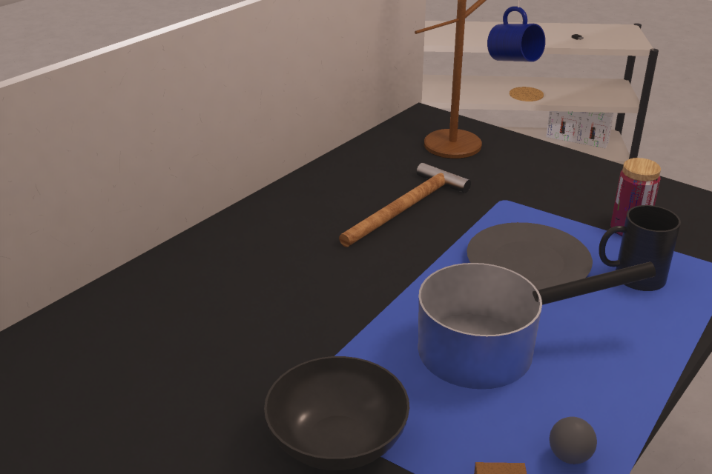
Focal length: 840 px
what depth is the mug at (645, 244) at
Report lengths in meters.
1.29
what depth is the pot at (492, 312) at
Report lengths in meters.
1.26
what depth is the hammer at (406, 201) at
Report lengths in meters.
1.53
